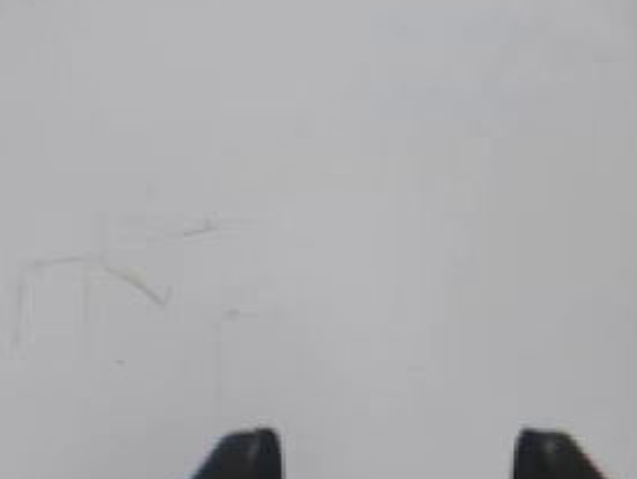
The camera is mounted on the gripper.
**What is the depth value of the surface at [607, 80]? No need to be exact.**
508 mm

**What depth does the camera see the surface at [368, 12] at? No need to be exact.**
550 mm

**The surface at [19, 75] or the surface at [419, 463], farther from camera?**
the surface at [19, 75]

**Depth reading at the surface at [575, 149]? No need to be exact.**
482 mm

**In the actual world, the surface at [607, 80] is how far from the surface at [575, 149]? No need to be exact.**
47 mm

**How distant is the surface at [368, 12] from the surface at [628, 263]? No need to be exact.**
189 mm

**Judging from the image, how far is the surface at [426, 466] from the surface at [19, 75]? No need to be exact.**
275 mm

